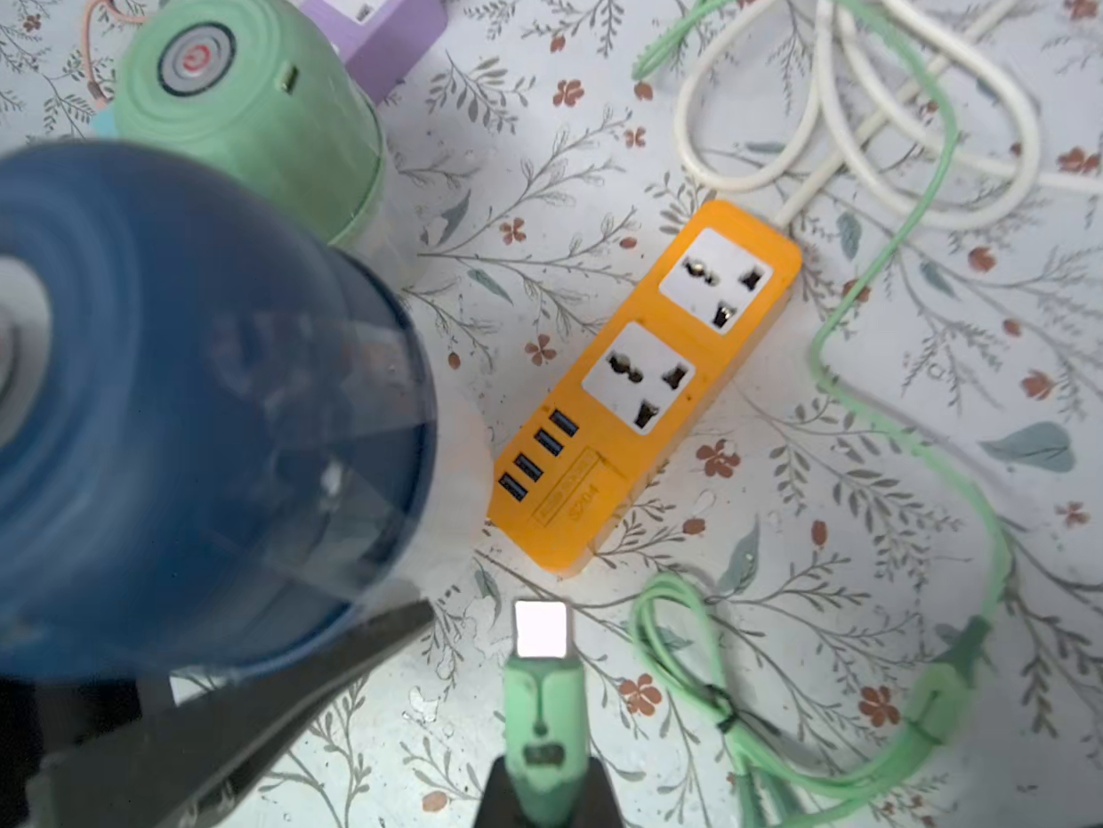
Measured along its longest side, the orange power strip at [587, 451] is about 0.159 meters.
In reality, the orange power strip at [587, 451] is 0.051 meters wide.
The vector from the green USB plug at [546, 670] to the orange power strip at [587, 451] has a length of 0.158 meters.
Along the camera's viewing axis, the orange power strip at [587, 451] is 0.235 meters out.
